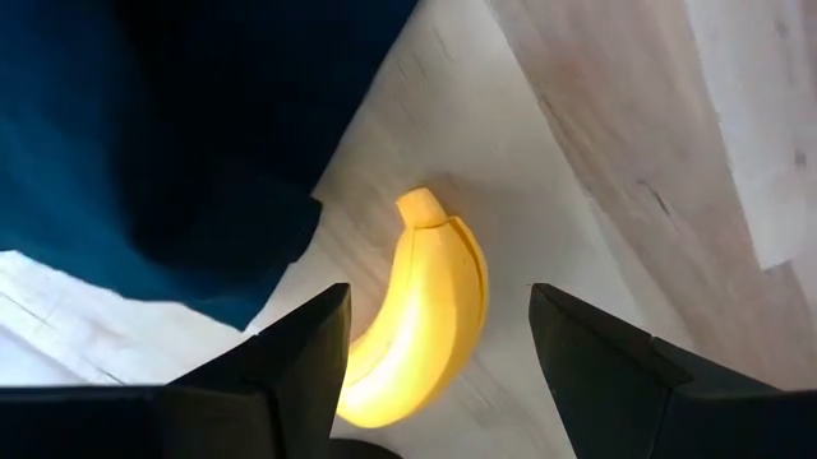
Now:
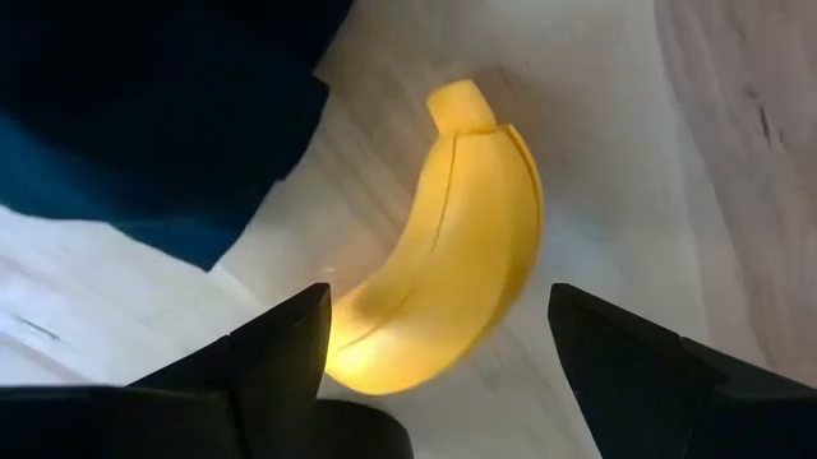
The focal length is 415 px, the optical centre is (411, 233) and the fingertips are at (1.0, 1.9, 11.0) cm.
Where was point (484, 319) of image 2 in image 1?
[448, 354]
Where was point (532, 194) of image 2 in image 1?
[475, 267]
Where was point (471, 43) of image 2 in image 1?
[425, 160]
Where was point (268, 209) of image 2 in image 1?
[286, 283]
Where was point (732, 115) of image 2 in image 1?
[632, 198]
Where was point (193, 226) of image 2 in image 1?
[231, 298]
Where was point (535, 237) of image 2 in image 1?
[480, 299]
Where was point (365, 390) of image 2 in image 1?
[366, 424]
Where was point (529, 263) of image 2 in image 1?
[478, 318]
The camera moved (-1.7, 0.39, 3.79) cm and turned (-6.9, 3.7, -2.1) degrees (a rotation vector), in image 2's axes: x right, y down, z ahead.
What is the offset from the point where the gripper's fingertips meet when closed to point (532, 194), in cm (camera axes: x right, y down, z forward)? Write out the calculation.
Match in image 1: (475, 267)
Lens distortion: small
Without the rotation = (475, 267) rotated by (6.9, -3.7, 2.1) degrees = (447, 219)
Disparity in x = 447 - 532 = -85 px
Pixels from centre = 447 - 411 = 36 px
Depth = (focal length * move right - pixels from centre * move ahead) / disparity = (415 * (-1.7) - 36 * 3.79) / (-85) = (-705.5 - 136.44) / (-85) = -841.94 / (-85) = 9.9 cm
Right of the camera = (x - centre x) * depth / focal length = (532 - 411) * 9.9 / 415 = 2.9 cm
Down from the camera = (y - centre y) * depth / focal length = (194 - 233) * 9.9 / 415 = -0.9 cm
From the fingertips = (right, down, depth) - fingertips = (2.9, -0.9, 9.9) - (1.0, 1.9, 11.0) = (1.9, -2.8, -1.1) cm
Between the fingers? no
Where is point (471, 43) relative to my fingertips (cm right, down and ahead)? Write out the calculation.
Match in image 1: (425, 160)
Lens distortion: small
Without the rotation = (425, 160) rotated by (6.9, -3.7, 2.1) degrees = (402, 107)
Disparity in x = 402 - 471 = -69 px
Pixels from centre = 402 - 411 = -9 px
Depth = (focal length * move right - pixels from centre * move ahead) / disparity = (415 * (-1.7) - (-9) * 3.79) / (-69) = (-705.5 - (-34.11)) / (-69) = -671.39 / (-69) = 9.7 cm
Right of the camera = (x - centre x) * depth / focal length = (471 - 411) * 9.7 / 415 = 1.4 cm
Down from the camera = (y - centre y) * depth / focal length = (43 - 233) * 9.7 / 415 = -4.4 cm
From the fingertips = (right, down, depth) - fingertips = (1.4, -4.4, 9.7) - (1.0, 1.9, 11.0) = (0.4, -6.3, -1.3) cm
Between the fingers? no
